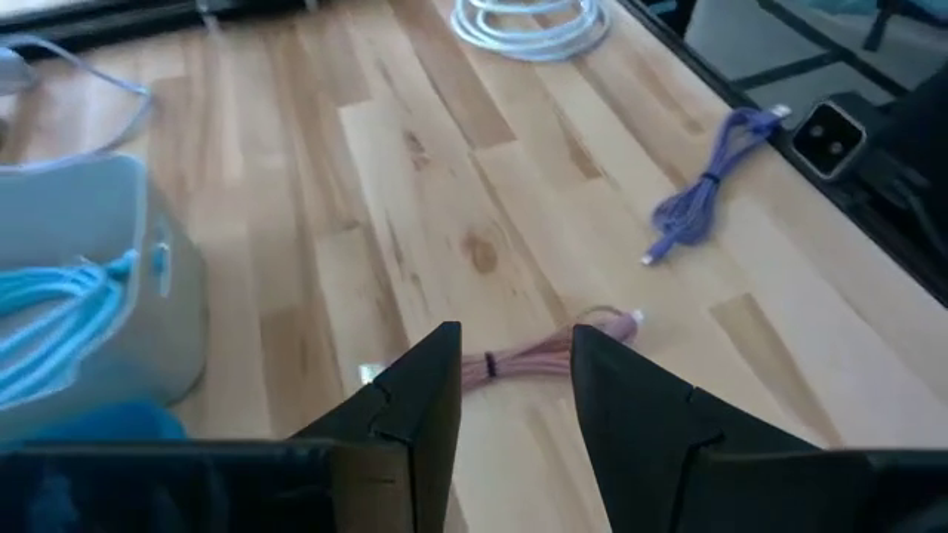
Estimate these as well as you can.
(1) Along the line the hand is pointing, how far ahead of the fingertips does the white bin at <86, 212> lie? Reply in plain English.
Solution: The along-axis distance from the fingertips to the white bin at <86, 212> works out to 21.1 cm.
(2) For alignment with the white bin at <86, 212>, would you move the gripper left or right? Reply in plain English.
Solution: To bring the tool in line with the white bin at <86, 212>, nudge it left.
